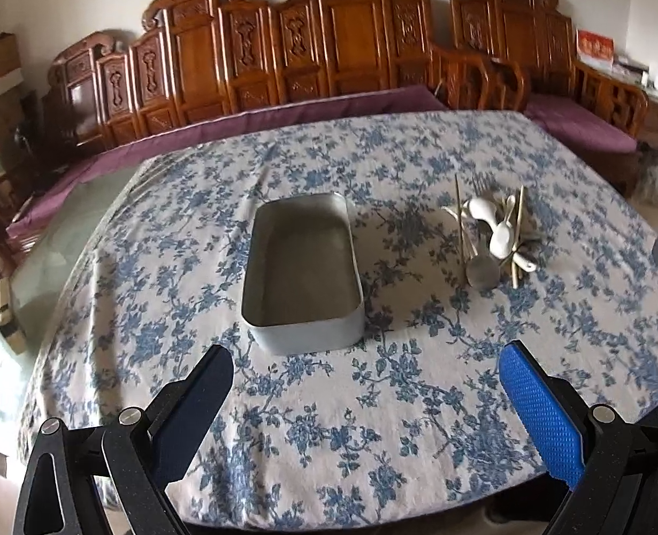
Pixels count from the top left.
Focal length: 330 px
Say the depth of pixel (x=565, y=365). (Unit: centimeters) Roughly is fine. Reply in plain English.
The estimated depth of pixel (x=565, y=365) from the camera is 27 cm.
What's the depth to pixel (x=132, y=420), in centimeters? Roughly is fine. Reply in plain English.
Pixel (x=132, y=420) sits 7 cm from the camera.
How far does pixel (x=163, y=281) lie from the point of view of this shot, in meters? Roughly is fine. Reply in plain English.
The estimated depth of pixel (x=163, y=281) from the camera is 0.44 m.
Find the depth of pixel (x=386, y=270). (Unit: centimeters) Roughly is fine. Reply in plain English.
From where the picture was taken, pixel (x=386, y=270) is about 40 cm away.
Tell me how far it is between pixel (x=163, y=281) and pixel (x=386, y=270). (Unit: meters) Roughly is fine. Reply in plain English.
The direct distance between pixel (x=163, y=281) and pixel (x=386, y=270) works out to 0.32 m.
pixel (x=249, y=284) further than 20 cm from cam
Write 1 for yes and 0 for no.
1
